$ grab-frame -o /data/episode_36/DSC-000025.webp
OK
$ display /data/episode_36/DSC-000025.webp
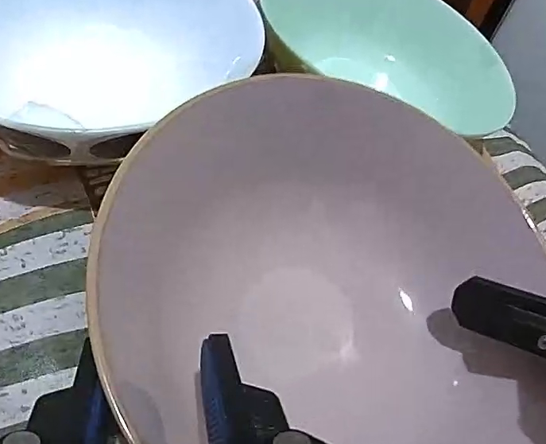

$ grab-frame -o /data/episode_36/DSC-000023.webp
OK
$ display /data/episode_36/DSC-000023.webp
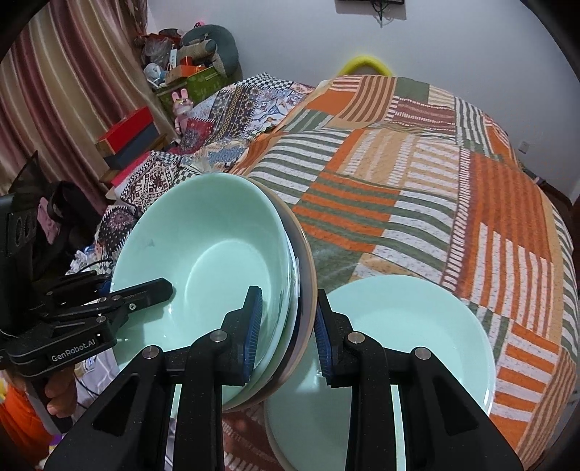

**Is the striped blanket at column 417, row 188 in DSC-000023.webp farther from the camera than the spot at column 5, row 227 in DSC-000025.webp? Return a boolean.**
true

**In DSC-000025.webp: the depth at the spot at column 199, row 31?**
20.9 cm

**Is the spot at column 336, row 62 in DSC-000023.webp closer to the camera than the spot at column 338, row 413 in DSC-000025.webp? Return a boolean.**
false

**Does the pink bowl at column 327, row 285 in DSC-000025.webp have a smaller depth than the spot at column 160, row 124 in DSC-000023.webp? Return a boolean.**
true

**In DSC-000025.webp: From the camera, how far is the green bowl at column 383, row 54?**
28.6 cm

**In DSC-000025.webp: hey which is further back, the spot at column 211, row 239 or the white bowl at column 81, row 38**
the white bowl at column 81, row 38

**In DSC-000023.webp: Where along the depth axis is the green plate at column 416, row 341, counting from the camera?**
14.6 cm

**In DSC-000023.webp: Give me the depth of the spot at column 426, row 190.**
24.1 cm

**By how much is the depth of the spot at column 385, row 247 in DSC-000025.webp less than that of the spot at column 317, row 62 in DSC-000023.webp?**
93.6 cm

